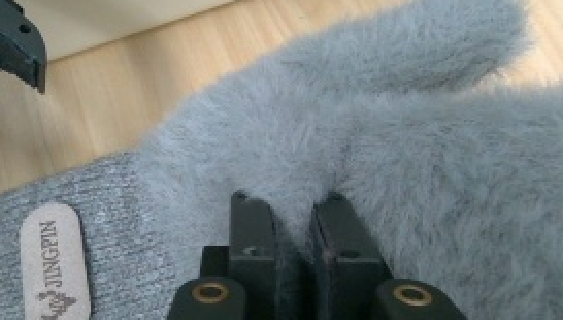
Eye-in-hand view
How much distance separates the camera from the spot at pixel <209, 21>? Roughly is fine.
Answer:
25 cm
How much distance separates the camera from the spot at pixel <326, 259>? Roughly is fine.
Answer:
8 cm
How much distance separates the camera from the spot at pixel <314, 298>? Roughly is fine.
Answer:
8 cm
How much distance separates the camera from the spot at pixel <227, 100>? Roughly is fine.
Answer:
11 cm
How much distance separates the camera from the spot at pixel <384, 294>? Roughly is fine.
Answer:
7 cm
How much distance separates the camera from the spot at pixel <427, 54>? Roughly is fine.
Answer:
11 cm
